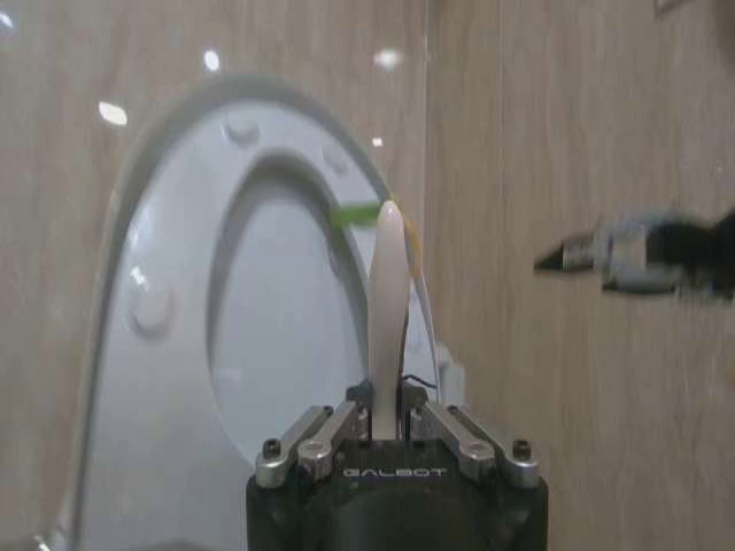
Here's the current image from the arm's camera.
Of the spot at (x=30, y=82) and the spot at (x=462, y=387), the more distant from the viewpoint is the spot at (x=462, y=387).
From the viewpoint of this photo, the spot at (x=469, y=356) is 830 millimetres away.
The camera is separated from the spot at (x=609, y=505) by 559 millimetres.
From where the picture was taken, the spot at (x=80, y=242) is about 564 millimetres away.
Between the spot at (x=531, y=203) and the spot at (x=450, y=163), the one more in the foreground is the spot at (x=531, y=203).
